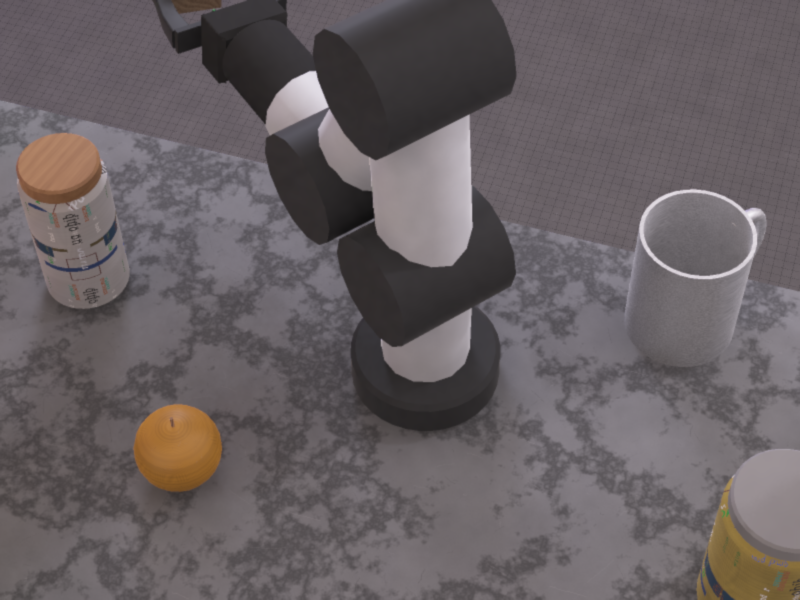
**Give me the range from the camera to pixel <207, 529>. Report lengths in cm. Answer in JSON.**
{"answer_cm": 118.3}

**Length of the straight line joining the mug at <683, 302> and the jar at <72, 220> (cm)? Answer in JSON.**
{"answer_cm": 47.5}

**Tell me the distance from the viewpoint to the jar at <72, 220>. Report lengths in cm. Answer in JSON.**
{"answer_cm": 121.8}

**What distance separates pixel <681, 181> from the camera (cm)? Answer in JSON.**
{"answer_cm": 263.0}

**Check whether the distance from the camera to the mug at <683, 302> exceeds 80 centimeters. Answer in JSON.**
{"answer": true}

